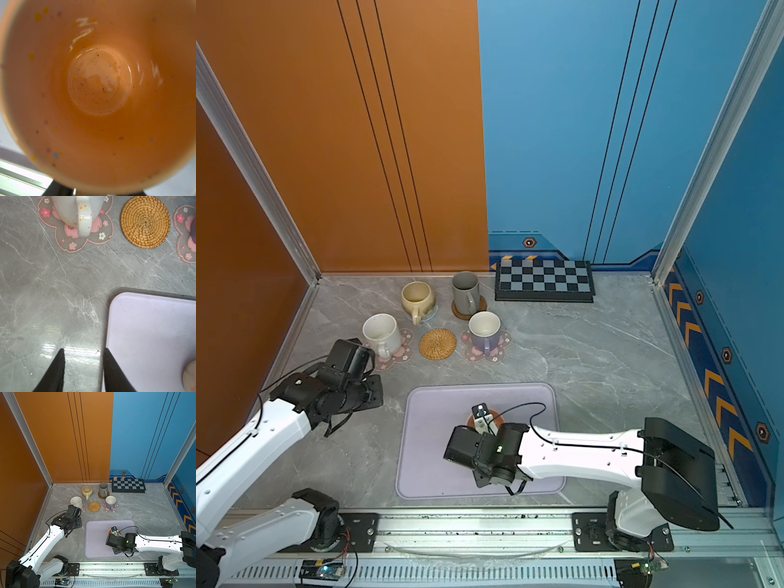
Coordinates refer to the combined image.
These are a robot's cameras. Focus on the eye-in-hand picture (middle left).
The distance between the lens and the point at (3, 265) is eighteen centimetres.
The camera is separated from the point at (32, 370) by nineteen centimetres.
Looking through the camera, the point at (19, 384) is about nineteen centimetres away.
From where the picture was taken, the point at (188, 249) is about twenty-six centimetres away.
From the lens, the point at (21, 287) is about nineteen centimetres away.
Depth-wise, of the point at (11, 285) and the point at (195, 262), the nearer is the point at (11, 285).
The Euclidean distance from the point at (3, 265) to the point at (195, 262) measures forty centimetres.
